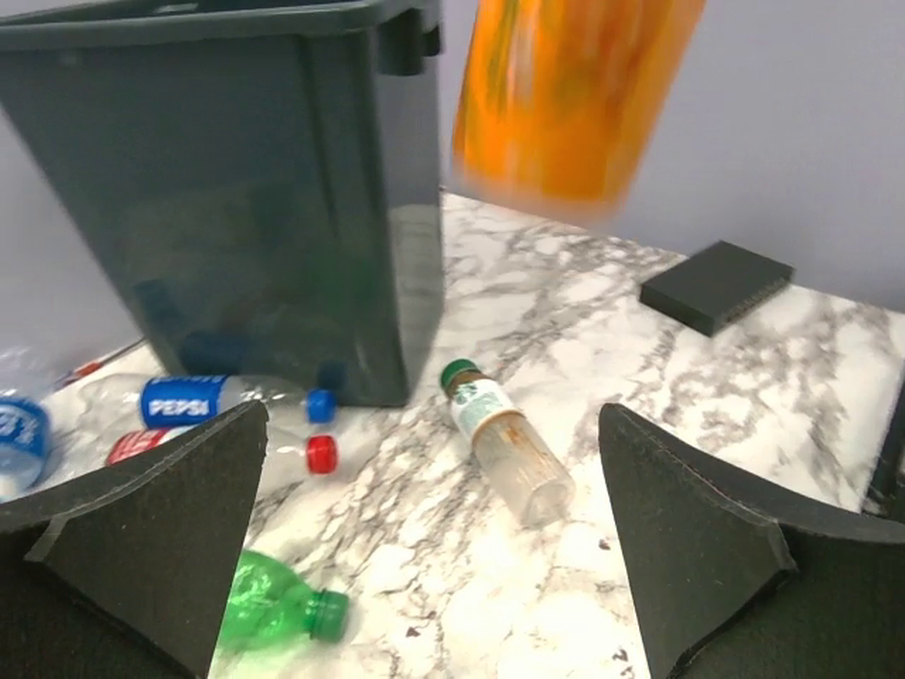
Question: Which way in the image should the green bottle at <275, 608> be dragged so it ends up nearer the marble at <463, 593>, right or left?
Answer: right

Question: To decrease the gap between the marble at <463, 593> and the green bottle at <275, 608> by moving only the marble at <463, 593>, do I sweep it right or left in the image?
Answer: left

